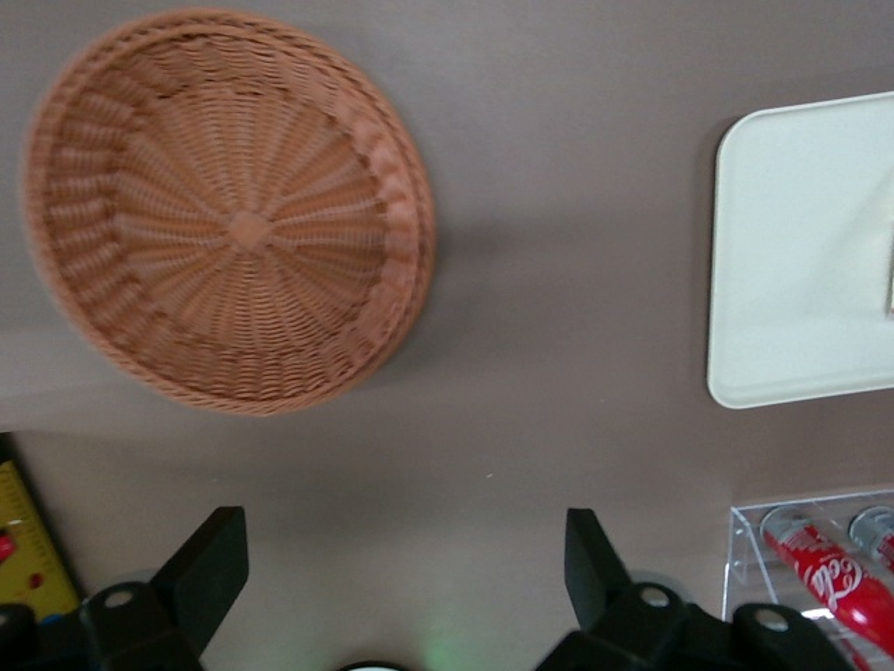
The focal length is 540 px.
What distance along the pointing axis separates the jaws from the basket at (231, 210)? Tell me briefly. 293 mm or so.
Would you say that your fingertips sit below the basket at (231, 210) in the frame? Yes.
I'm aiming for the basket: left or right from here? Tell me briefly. It's left for the basket.
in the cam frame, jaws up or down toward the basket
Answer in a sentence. It has to go up to point at the basket.
